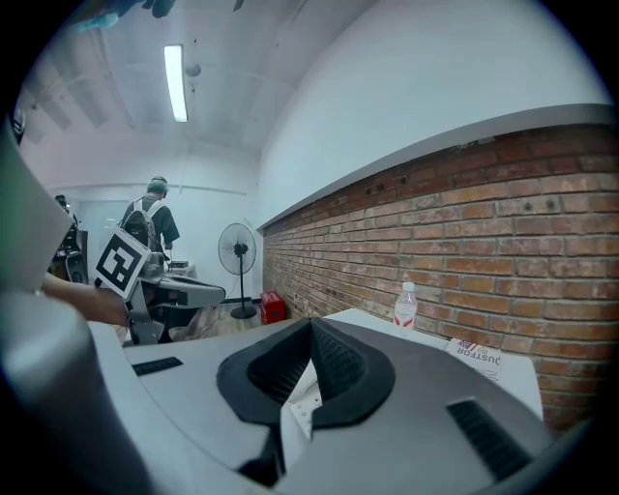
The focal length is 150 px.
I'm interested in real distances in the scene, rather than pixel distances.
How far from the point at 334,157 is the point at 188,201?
268.7 cm

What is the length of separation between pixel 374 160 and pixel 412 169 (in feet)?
0.573

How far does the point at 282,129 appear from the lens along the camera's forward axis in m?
1.594

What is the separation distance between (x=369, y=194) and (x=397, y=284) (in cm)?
46.0

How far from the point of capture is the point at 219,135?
7.003 ft

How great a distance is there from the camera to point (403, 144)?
403mm

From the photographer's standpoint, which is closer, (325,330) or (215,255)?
(325,330)

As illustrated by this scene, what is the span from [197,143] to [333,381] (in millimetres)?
3655

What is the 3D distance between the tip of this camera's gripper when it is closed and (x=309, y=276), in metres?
1.090

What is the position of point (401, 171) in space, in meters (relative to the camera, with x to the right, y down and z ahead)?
(0.403, -0.334, 0.549)

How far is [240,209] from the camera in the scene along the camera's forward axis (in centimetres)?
255.8

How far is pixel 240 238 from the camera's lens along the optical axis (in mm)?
2137

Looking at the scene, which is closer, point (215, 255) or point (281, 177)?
point (281, 177)

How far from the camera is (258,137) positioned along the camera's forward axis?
2.334 meters

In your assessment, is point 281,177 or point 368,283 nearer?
point 368,283

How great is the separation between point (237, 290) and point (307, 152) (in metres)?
2.529

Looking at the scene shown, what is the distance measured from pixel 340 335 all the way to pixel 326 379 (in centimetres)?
3.4

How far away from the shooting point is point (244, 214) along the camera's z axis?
2.595 m

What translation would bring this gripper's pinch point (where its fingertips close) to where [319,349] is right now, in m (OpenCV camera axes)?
(0.013, 0.018, -0.018)

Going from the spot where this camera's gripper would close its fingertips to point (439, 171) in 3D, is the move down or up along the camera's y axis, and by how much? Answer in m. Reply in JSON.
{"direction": "up", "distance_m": 0.338}

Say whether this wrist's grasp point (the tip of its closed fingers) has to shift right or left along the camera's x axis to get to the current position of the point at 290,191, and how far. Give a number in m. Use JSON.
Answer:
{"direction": "left", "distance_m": 0.175}

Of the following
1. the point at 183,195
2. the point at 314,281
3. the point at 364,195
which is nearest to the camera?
the point at 364,195

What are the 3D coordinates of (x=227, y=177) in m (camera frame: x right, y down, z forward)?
(-1.599, -1.324, 2.426)

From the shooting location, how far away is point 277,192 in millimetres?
1562

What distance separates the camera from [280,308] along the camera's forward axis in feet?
4.644

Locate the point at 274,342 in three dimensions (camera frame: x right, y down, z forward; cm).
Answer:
(-2.1, 5.4, 7.2)

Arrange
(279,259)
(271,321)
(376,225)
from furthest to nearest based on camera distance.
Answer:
1. (279,259)
2. (271,321)
3. (376,225)
